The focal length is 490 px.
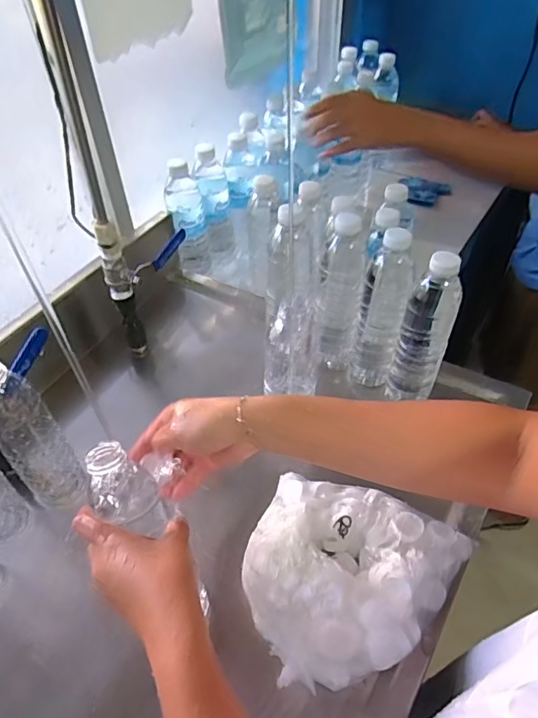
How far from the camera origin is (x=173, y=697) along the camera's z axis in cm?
27.8

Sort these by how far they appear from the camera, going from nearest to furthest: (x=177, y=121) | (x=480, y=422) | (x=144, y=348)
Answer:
(x=480, y=422)
(x=144, y=348)
(x=177, y=121)

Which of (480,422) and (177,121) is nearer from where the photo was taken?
(480,422)

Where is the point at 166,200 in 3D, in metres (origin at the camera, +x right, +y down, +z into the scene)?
(-0.167, -0.238, 0.887)

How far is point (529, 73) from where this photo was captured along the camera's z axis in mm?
1192

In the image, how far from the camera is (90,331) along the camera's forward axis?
32.37 inches

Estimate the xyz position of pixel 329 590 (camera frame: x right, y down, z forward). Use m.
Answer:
(0.054, 0.208, 0.398)

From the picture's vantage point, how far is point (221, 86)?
0.948 metres

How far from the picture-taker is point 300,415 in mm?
408

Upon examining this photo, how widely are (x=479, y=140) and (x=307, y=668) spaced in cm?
71.1

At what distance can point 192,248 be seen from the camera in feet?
3.009

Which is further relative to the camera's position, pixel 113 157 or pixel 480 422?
pixel 113 157

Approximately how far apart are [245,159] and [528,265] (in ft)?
1.858

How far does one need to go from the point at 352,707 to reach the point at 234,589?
0.168 m

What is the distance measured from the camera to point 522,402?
680 mm

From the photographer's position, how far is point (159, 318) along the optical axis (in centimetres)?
84.8

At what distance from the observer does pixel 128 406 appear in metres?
0.861

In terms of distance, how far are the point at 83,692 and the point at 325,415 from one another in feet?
1.243

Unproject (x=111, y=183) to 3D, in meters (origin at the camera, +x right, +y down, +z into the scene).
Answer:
(-0.227, -0.234, 0.790)

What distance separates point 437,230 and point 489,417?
739 mm

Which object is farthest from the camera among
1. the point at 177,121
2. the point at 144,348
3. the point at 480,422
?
the point at 177,121

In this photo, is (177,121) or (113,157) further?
(177,121)

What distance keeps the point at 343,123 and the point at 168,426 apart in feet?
1.846
